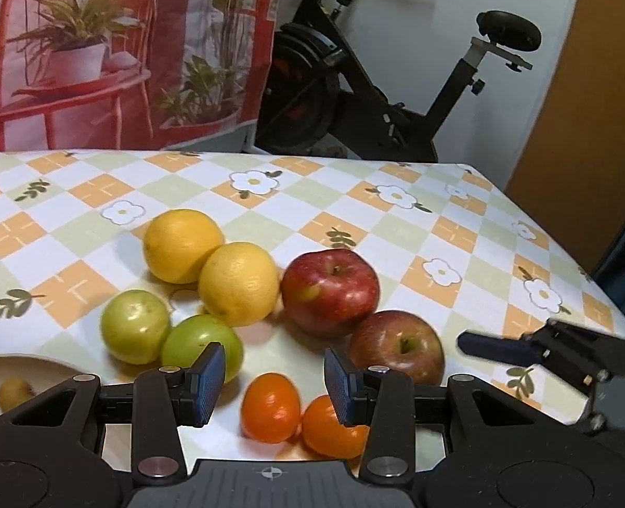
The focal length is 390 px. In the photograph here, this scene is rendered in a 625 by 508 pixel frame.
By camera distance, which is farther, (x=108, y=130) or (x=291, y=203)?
(x=108, y=130)

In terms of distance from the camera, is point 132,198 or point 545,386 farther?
point 132,198

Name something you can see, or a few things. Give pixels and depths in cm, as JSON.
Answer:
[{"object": "exercise bike", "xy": [357, 80], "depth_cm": 123.1}]

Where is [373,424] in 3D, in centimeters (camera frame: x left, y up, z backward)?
(-1.4, -3.7, -7.9)

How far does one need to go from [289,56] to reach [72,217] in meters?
1.173

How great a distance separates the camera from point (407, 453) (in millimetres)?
65

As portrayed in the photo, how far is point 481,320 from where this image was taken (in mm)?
339

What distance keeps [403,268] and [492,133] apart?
122.8 centimetres

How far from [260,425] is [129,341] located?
3.58 inches

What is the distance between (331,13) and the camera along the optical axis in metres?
1.163

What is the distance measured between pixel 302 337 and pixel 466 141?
4.499 ft

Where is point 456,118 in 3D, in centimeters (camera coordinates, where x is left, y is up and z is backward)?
(-56.7, 52.2, -137.6)

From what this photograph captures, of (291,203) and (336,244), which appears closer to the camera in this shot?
(336,244)

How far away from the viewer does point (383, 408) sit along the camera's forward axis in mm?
87

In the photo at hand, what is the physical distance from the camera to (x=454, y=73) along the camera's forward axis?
1.050 meters

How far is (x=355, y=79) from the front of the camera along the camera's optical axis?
4.044 ft

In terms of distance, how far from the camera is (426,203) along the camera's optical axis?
49.4 cm

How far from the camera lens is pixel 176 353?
205 millimetres
